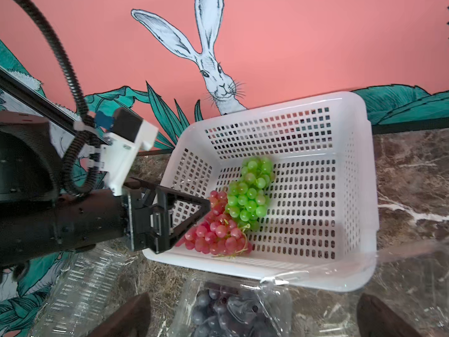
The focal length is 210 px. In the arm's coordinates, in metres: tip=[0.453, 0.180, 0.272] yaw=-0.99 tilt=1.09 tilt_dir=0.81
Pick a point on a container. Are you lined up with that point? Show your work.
Container: pixel (249, 329)
Going straight down, the gripper lands at: (325, 324)
Gap right in the picture ≈ -0.085 m
Gap up in the picture ≈ -0.006 m
Picture right, in the arm's axes = (cos(yaw), sin(yaw)) = (cos(-0.99), sin(-0.99)) = (0.549, -0.836)
Picture up, in the arm's axes = (-sin(yaw), cos(yaw)) = (0.836, 0.549)
Move = gap right × picture right + gap up × picture up = -0.085 × (0.549, -0.836) + (-0.006) × (0.836, 0.549) = (-0.052, 0.068) m
Goal = tip + move = (0.453, 0.180) + (-0.052, 0.068) = (0.401, 0.248) m
Distance to move = √((-0.052)² + 0.068²) = 0.086 m
Lined up (within 0.02 m)? 0.086 ≥ 0.02, so no
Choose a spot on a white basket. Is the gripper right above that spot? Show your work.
White basket: pixel (320, 225)
Going straight down, the gripper lands at: (325, 324)
Gap right in the picture ≈ 0.015 m (as if seen from straight overhead; perspective puts the point's pixel left of the landing spot)
Gap up in the picture ≈ 0.132 m
Picture right, in the arm's axes = (cos(yaw), sin(yaw)) = (cos(-0.99), sin(-0.99)) = (0.549, -0.836)
Picture up, in the arm's axes = (-sin(yaw), cos(yaw)) = (0.836, 0.549)
Move = gap right × picture right + gap up × picture up = 0.015 × (0.549, -0.836) + 0.132 × (0.836, 0.549) = (0.119, 0.060) m
Goal = tip + move = (0.453, 0.180) + (0.119, 0.060) = (0.572, 0.240) m
Distance to move = √(0.119² + 0.060²) = 0.133 m
Lined up (within 0.02 m)? 0.133 ≥ 0.02, so no
